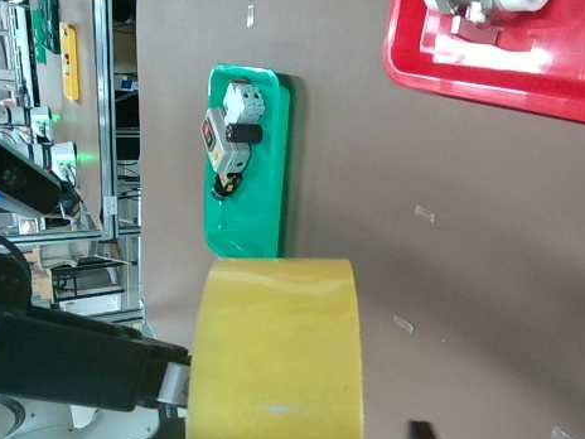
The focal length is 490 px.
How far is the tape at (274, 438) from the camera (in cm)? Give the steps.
Actual span ≈ 5.2 cm
Edge pixels: (188, 411), (362, 411)
Span in the image = 362 - 188 = 174 px
Distance from the camera = focal length × actual span / span in the image = 490 × 5.2 / 174 = 14.6 cm
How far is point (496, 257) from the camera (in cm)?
43.5
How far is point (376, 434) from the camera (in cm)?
61.2
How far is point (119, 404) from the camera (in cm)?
26.6
